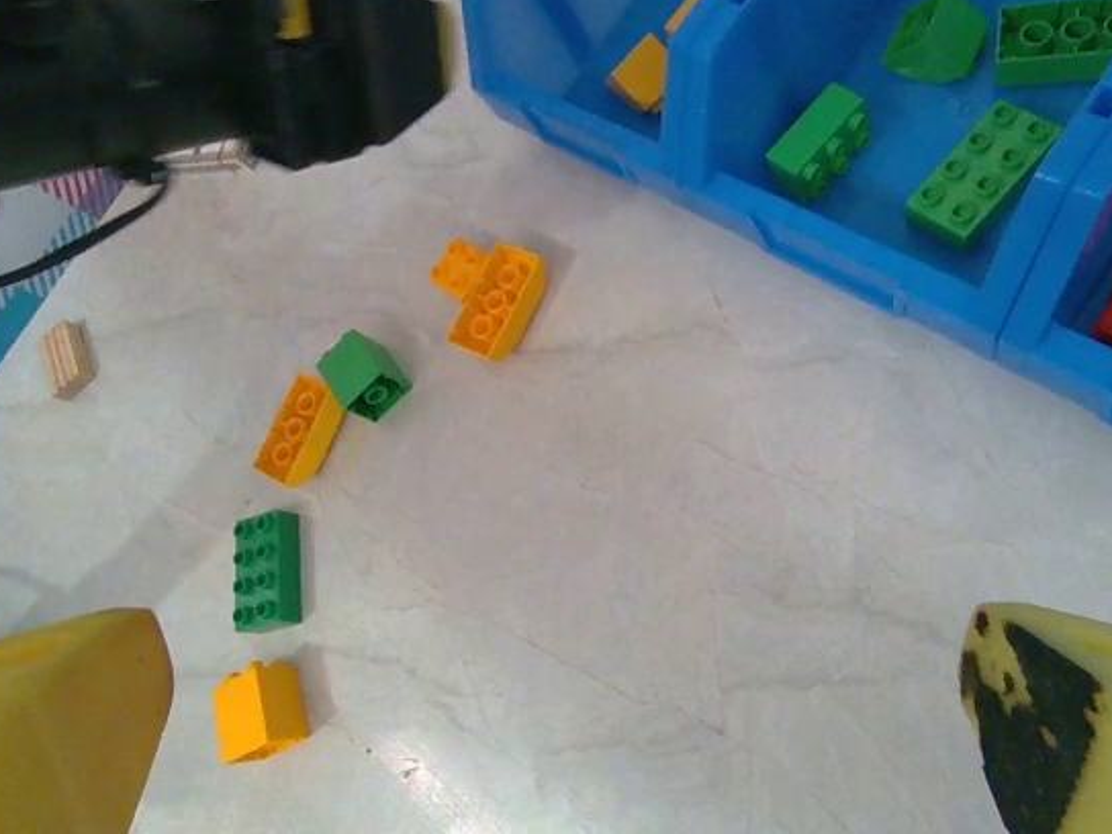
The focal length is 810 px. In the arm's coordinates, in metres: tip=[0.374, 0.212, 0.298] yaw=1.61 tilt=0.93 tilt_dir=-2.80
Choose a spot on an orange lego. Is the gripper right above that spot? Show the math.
Orange lego: pixel (262, 722)
Going straight down, the gripper lands at: (817, 682)
Offset right in the image ≈ -0.271 m
Offset up in the image ≈ -0.014 m
Image right, in the arm's axes = (cos(yaw), sin(yaw)) = (cos(1.61), sin(1.61)) = (-0.039, 0.999)
Image up, in the arm's axes = (-sin(yaw), cos(yaw)) = (-0.999, -0.039)
Move = offset right · image right + offset up · image up = -0.271 · (-0.039, 0.999) + (-0.014) · (-0.999, -0.039) = (0.025, -0.270) m
Goal = tip + move = (0.374, 0.212) + (0.025, -0.270) = (0.399, -0.058) m
Length of the move = √(0.025² + (-0.270)²) = 0.271 m
Lined up (within 0.02 m)? 0.271 ≥ 0.02, so no
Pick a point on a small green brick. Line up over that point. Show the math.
Small green brick: pixel (984, 174)
Going straight down, the gripper lands at: (817, 682)
Offset right in the image ≈ 0.102 m
Offset up in the image ≈ 0.203 m
Image right, in the arm's axes = (cos(yaw), sin(yaw)) = (cos(1.61), sin(1.61)) = (-0.039, 0.999)
Image up, in the arm's axes = (-sin(yaw), cos(yaw)) = (-0.999, -0.039)
Move = offset right · image right + offset up · image up = 0.102 · (-0.039, 0.999) + 0.203 · (-0.999, -0.039) = (-0.207, 0.094) m
Goal = tip + move = (0.374, 0.212) + (-0.207, 0.094) = (0.167, 0.306) m
Length of the move = √((-0.207)² + 0.094²) = 0.227 m
Lined up to begin with (within 0.02 m)? 0.227 ≥ 0.02, so no
